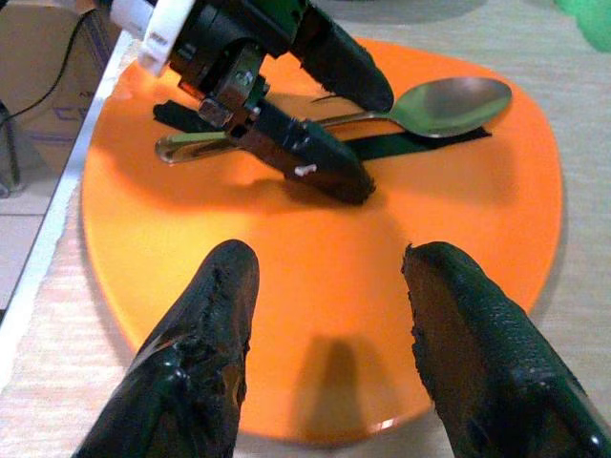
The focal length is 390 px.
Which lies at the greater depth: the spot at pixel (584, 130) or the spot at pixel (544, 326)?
The spot at pixel (584, 130) is deeper.

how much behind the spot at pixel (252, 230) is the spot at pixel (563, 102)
Depth difference is 0.054 m.

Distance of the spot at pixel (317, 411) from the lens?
Estimated at 0.120 m.

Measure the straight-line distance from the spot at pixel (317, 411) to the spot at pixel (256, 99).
Straight line: 0.111 m.

